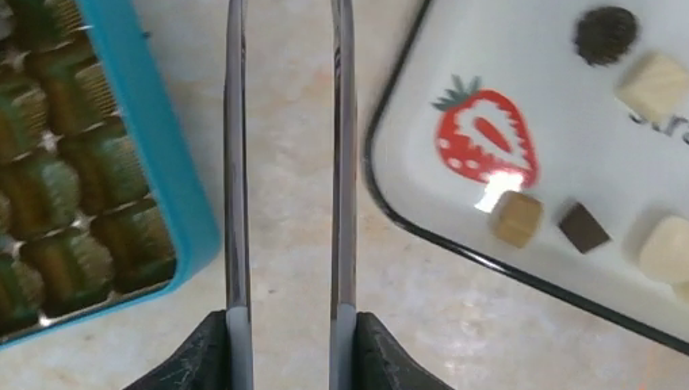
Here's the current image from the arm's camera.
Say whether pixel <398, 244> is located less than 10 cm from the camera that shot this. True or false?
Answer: false
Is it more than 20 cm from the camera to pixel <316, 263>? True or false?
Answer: true
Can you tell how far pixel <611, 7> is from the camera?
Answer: 30.7 cm
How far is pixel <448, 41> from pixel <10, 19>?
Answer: 23.0 cm
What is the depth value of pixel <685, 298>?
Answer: 31.7 cm
